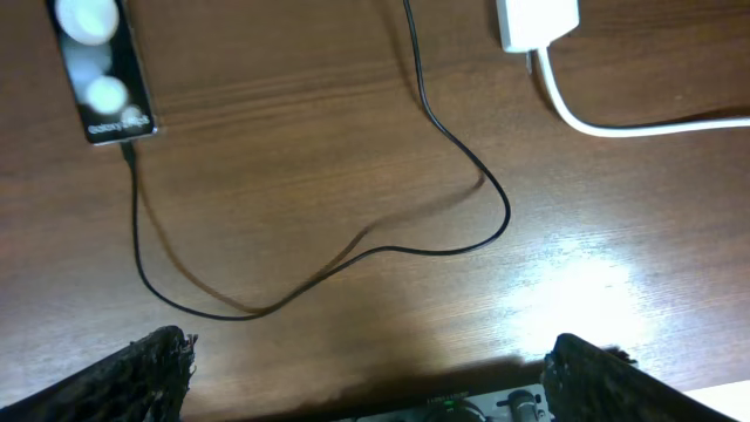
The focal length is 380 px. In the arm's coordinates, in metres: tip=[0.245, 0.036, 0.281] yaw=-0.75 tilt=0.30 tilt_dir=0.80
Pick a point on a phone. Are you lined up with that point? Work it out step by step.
Phone: pixel (89, 21)
Spot straight below the gripper: (371, 206)
Gap right in the image ≈ -0.264 m
Gap up in the image ≈ 0.174 m
Image right, in the arm's axes = (cos(yaw), sin(yaw)) = (cos(-0.75), sin(-0.75)) = (0.732, -0.682)
Image up, in the arm's axes = (-sin(yaw), cos(yaw)) = (0.682, 0.732)
Move = gap right · image right + gap up · image up = -0.264 · (0.732, -0.682) + 0.174 · (0.682, 0.732) = (-0.075, 0.307) m
New position = tip + move = (0.245, 0.036) + (-0.075, 0.307) = (0.170, 0.343) m
Distance to move = √((-0.075)² + 0.307²) = 0.316 m
Lined up (within 0.02 m)? 0.316 ≥ 0.02, so no
